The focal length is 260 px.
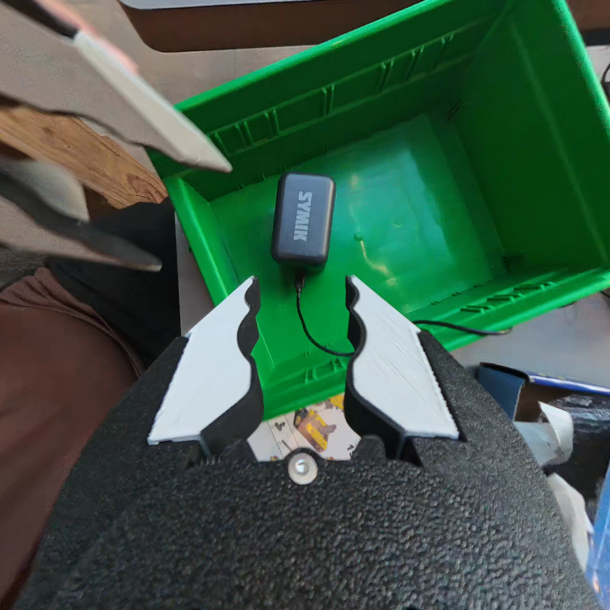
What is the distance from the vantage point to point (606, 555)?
130mm

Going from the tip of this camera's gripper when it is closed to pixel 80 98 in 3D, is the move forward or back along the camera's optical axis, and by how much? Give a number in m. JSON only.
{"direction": "back", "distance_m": 0.062}

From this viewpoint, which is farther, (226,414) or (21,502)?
(21,502)

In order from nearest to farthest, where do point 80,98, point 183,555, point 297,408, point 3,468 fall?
point 183,555
point 80,98
point 297,408
point 3,468

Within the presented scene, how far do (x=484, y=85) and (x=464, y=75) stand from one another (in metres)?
0.025

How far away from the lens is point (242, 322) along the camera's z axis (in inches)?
3.91

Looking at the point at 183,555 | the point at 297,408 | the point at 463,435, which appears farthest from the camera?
the point at 297,408

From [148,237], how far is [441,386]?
42.5 cm

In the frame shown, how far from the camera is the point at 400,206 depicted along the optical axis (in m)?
0.261

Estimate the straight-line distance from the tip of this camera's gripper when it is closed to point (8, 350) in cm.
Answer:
32.5

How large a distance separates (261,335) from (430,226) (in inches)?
8.09

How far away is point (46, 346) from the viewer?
0.290 metres

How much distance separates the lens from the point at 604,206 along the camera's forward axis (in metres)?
0.175

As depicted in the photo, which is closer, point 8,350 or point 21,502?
point 21,502

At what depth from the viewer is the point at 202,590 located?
0.038 metres

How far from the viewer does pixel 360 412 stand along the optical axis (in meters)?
0.071

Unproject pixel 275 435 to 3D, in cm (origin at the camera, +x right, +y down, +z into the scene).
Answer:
(-2.9, 13.2, 25.9)

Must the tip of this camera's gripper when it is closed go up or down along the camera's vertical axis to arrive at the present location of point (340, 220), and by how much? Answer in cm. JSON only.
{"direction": "up", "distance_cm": 7.3}

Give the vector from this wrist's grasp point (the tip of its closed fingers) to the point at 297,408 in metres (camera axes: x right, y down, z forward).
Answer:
(-0.004, 0.081, 0.013)

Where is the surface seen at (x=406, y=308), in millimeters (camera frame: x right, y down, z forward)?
(104, 4, 262)

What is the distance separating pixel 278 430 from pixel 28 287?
410mm

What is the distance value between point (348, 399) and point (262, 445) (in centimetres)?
22.3

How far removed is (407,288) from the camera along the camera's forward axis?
0.262 meters

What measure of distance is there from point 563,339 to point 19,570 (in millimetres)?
534

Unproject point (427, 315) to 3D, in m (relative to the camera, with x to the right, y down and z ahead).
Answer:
(0.110, 0.009, 0.229)

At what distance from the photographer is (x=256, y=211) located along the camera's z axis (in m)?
0.264
